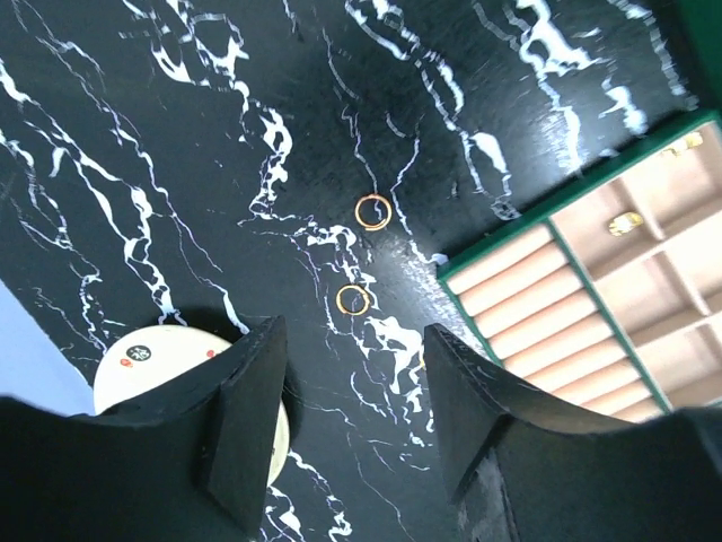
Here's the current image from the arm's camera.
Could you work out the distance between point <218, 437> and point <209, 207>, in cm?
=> About 23.2 centimetres.
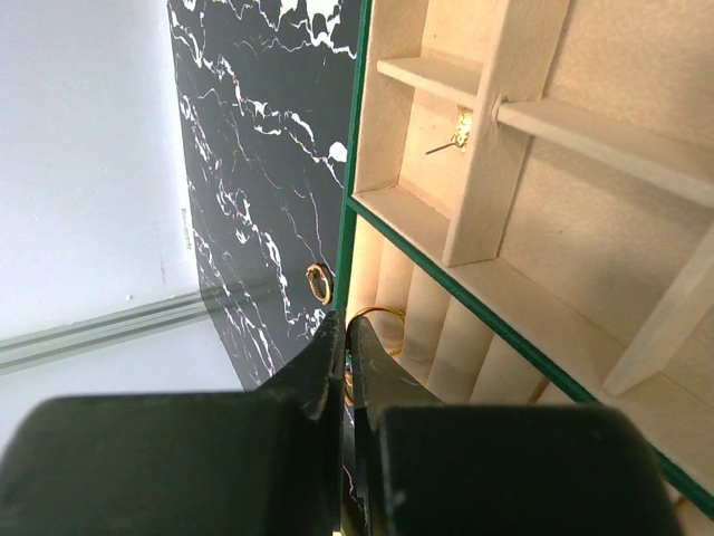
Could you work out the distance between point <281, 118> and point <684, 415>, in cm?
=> About 21.7 centimetres.
